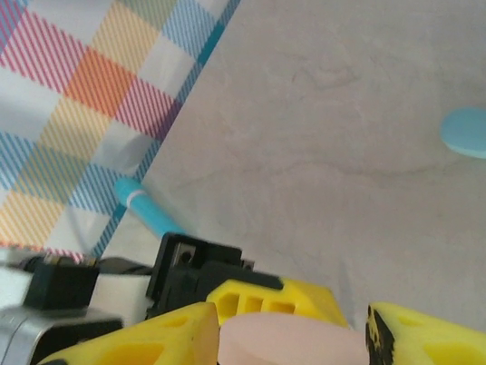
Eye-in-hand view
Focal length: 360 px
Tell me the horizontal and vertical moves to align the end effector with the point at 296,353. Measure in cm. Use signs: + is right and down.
(0.1, 1.2)
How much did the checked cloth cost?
I can't tell what the checked cloth cost from the photo.
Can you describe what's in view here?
A colourful checked cloth lies at the upper left, with a blue stick-like object poking out beside it and a light blue rounded object at the right edge. Yellow and black gripper parts fill the bottom of the view, with a pale pinkish object between them.
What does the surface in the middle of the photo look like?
It's a plain greyish-beige surface with faint, marble-like markings.
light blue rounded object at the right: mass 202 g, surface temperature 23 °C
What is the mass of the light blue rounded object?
The light blue rounded object has a mass of 202 g.
